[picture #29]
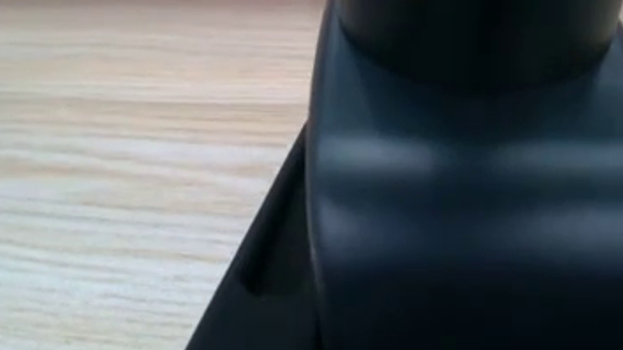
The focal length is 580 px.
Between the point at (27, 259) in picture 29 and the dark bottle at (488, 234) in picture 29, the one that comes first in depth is the dark bottle at (488, 234) in picture 29.
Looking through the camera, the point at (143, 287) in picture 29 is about 209 mm away.
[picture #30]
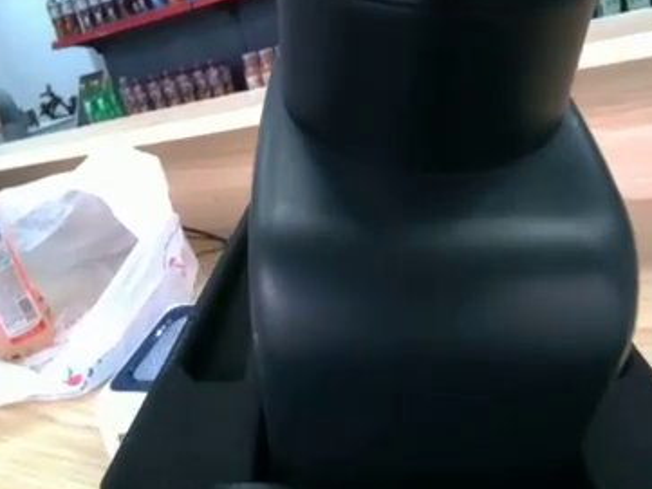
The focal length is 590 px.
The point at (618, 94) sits 543 mm from the camera.
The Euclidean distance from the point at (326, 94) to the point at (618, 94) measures 568 mm.
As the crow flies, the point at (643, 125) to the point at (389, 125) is 577 mm.
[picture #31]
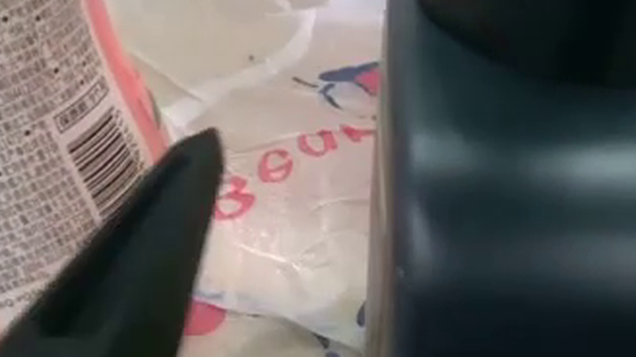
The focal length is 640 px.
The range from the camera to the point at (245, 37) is 230 mm.
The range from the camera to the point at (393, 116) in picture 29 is 62 mm.
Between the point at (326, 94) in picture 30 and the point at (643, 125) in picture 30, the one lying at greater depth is the point at (643, 125) in picture 30.
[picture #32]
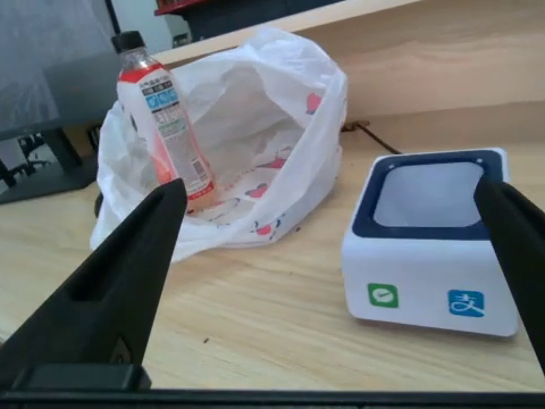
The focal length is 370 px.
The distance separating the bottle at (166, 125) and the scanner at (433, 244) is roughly 334 mm.
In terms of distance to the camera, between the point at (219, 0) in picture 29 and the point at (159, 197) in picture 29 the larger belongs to the point at (219, 0) in picture 29.
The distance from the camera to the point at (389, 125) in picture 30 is 60 mm.
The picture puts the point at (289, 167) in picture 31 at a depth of 188 mm.
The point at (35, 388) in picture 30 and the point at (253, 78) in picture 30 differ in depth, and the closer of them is the point at (35, 388) in picture 30.
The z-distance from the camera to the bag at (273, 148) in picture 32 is 597 mm.
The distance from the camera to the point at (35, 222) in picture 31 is 119 mm.
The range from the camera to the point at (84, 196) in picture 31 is 124 mm.
